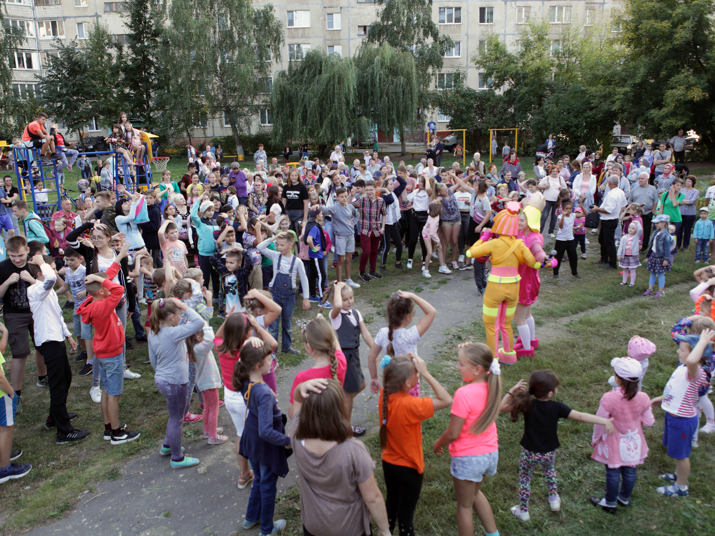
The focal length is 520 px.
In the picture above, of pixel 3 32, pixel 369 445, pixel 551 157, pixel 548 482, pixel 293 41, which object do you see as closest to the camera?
pixel 548 482

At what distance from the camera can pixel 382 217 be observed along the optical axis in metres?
9.70

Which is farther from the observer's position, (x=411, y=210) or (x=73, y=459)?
(x=411, y=210)

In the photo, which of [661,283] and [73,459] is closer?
[73,459]

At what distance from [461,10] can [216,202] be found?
38.5m

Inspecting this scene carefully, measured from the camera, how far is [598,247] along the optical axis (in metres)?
12.2

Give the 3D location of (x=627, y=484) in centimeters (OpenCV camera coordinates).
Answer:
(202, 162, 395)

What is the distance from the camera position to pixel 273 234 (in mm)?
7950

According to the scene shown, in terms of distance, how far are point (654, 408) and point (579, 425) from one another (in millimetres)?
911

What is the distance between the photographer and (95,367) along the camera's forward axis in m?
5.84

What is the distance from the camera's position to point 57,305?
5140 millimetres

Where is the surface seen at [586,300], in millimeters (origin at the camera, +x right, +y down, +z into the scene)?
(3730, 529, 8596)

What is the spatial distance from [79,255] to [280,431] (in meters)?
3.80

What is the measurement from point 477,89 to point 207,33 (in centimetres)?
2037

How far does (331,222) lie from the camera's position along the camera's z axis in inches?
365

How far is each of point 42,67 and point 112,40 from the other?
291 inches

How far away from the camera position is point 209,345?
472 centimetres

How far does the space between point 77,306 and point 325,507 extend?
4.77 meters

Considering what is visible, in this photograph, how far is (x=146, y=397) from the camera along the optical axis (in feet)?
19.5

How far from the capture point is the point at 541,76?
110 feet

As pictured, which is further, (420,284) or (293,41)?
(293,41)

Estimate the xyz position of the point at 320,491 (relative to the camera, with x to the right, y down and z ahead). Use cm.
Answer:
(-21, 124, 289)

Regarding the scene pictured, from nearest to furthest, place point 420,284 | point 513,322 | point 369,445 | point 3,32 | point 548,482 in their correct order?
point 548,482 < point 369,445 < point 513,322 < point 420,284 < point 3,32
